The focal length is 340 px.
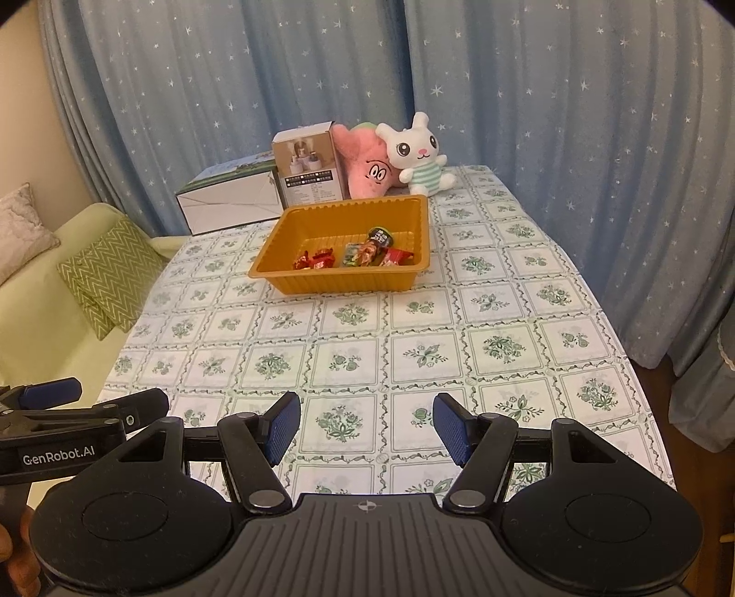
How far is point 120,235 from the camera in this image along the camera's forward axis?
1.125 m

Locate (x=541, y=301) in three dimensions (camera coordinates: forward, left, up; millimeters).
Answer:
(444, -248, 24)

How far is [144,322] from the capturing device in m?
0.563

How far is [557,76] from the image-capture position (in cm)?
61.5

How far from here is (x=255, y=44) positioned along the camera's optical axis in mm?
754

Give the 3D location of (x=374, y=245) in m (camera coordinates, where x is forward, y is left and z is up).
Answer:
(0.538, -0.012, 0.115)

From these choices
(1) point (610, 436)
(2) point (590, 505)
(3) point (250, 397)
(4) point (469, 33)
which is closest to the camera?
(2) point (590, 505)

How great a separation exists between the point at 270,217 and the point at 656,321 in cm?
133.1

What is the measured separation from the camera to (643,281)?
0.933 m

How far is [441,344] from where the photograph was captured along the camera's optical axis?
42.4cm

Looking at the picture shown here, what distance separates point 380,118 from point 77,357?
141.5cm

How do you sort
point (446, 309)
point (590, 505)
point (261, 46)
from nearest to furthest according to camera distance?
point (590, 505)
point (446, 309)
point (261, 46)

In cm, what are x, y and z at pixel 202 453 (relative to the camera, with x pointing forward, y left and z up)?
(8.1, 4.5, -3.7)

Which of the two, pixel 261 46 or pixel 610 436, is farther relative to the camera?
pixel 261 46

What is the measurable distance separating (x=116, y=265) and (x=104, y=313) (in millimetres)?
199

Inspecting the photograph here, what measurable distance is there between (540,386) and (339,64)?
2.966ft

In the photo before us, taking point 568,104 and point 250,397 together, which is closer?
point 250,397

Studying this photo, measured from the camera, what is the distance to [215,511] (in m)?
0.050

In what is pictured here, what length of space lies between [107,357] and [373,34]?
4.433 ft

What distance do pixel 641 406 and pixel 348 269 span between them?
41.9 centimetres

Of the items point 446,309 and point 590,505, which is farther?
point 446,309

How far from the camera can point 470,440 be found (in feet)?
0.297

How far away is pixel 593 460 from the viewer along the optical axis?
0.066 m
